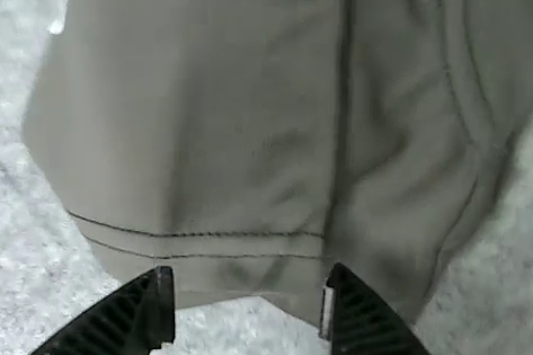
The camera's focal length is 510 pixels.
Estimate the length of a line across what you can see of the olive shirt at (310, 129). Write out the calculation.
Real size ≈ 16.1 cm
Opposite edges: (24, 129), (522, 129)
Apparent size = 522 - 24 = 498 px
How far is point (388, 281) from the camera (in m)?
0.170
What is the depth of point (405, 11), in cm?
16.0
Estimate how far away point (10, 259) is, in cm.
18.8
